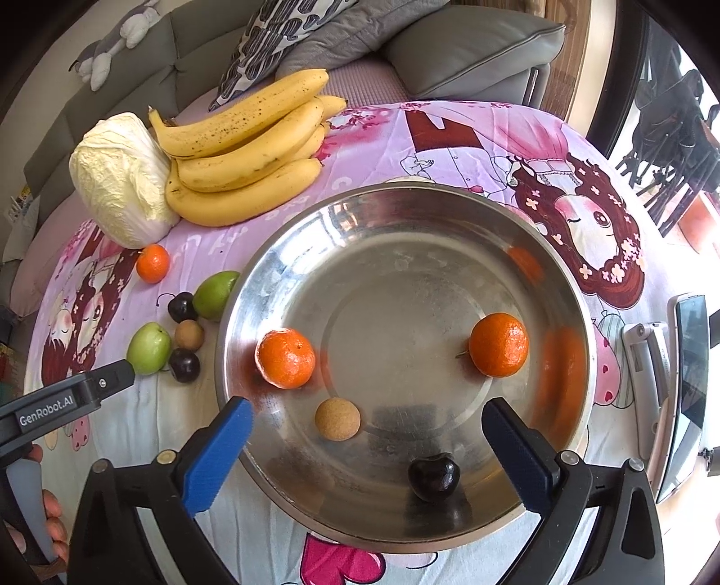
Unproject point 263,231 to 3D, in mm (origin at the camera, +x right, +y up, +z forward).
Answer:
(-93, 79, 234)

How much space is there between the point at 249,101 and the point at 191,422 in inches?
11.10

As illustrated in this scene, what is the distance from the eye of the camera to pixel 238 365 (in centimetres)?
16.2

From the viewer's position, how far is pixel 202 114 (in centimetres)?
42.3

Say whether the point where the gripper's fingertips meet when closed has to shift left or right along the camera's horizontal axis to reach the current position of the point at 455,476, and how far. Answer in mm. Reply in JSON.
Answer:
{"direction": "right", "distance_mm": 48}

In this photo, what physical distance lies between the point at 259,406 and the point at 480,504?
0.478 ft

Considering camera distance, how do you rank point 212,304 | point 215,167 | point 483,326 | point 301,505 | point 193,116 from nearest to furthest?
point 301,505 < point 483,326 < point 212,304 < point 215,167 < point 193,116

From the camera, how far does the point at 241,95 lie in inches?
15.73

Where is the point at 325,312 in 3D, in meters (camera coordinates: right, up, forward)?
(-0.028, 0.003, 0.195)

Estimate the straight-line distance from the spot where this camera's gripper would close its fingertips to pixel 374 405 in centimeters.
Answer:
4.1

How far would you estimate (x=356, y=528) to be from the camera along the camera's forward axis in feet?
0.38

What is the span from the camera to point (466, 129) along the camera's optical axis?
0.878 ft

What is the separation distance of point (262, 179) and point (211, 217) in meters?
0.06

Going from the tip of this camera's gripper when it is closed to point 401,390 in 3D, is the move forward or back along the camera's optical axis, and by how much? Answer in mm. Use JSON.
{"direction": "forward", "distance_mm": 38}

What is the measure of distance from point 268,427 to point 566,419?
181mm

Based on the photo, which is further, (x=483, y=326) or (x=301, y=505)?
(x=483, y=326)

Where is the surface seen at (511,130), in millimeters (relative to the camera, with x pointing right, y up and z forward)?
(191, 243, 261)

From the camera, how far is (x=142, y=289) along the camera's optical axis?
0.768 ft

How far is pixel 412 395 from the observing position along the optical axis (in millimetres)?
165

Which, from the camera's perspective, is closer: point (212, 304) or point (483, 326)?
point (483, 326)

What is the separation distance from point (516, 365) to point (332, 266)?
0.481 feet

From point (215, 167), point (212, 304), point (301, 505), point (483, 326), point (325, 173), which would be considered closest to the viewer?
point (301, 505)

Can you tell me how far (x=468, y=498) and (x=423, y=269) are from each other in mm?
158

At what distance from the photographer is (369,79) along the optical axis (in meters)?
0.36

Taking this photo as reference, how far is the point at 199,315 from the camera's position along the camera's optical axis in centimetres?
19.5

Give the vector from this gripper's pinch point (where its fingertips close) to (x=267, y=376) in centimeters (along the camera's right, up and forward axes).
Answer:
(-5.8, 0.2, 2.3)

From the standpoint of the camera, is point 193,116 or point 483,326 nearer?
point 483,326
